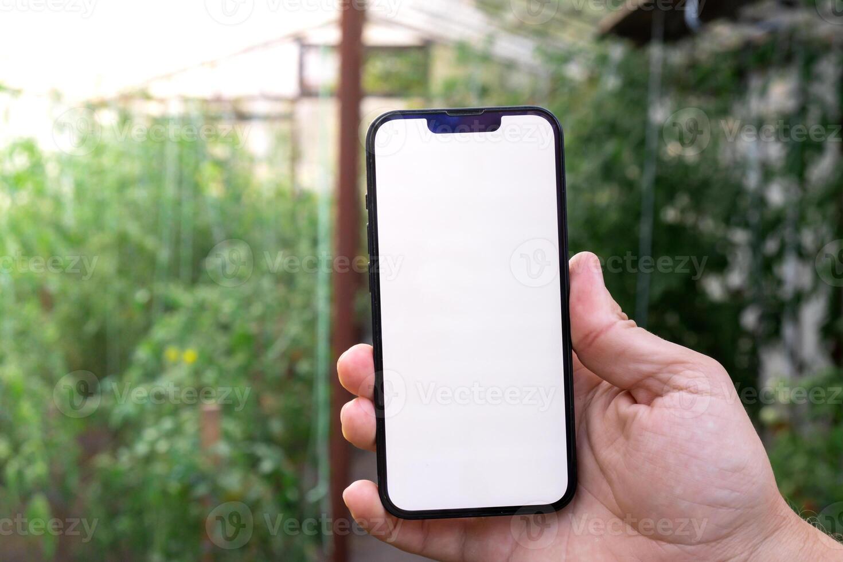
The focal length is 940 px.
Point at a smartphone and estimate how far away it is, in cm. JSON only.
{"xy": [470, 312], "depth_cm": 34.0}
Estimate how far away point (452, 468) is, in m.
0.337
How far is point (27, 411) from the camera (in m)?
0.497
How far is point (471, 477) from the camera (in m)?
0.336
